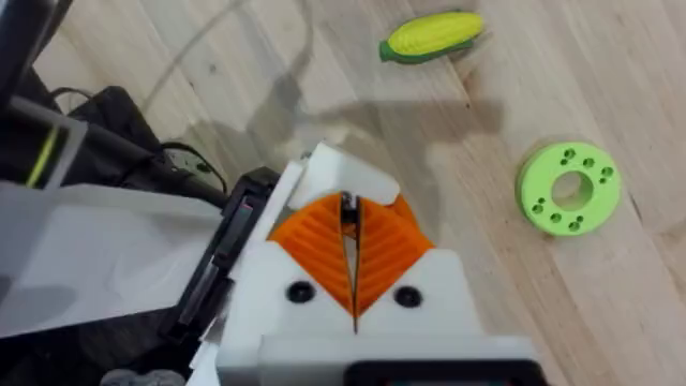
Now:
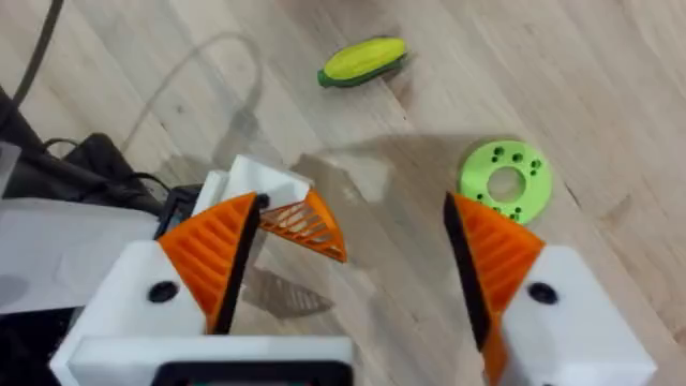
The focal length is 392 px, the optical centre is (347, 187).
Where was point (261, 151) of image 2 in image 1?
[302, 127]
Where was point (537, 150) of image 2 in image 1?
[607, 156]
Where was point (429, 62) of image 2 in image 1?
[503, 45]
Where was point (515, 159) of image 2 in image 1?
[585, 163]
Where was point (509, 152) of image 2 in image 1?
[580, 156]
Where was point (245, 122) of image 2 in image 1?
[288, 92]
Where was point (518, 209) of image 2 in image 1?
[579, 218]
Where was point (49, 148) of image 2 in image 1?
[57, 99]
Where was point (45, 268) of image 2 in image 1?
[98, 276]
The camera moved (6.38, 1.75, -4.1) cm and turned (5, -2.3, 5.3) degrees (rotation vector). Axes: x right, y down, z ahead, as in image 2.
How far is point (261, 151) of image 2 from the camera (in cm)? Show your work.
Same point in image 1: (302, 127)
Lens distortion: small
Without the rotation = (302, 127) rotated by (-5, 2.3, -5.3) degrees = (314, 165)
Disparity in x = 314 − 261 = 53 px
Pixels from centre = 314 − 347 = -33 px
Depth = (focal length × move right − pixels from centre × move ahead) / disparity = (392 × 6.38 − (-33) × (-4.1)) / 53 = (2500.96 − 135.3) / 53 = 2365.66 / 53 = 44.6 cm
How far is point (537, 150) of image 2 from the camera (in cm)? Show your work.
Same point in image 1: (607, 156)
Lens distortion: small
Without the rotation = (607, 156) rotated by (-5, 2.3, -5.3) degrees = (626, 165)
Disparity in x = 626 − 537 = 89 px
Pixels from centre = 626 − 347 = 279 px
Depth = (focal length × move right − pixels from centre × move ahead) / disparity = (392 × 6.38 − 279 × (-4.1)) / 89 = (2500.96 − (-1143.9)) / 89 = 3644.86 / 89 = 41.0 cm
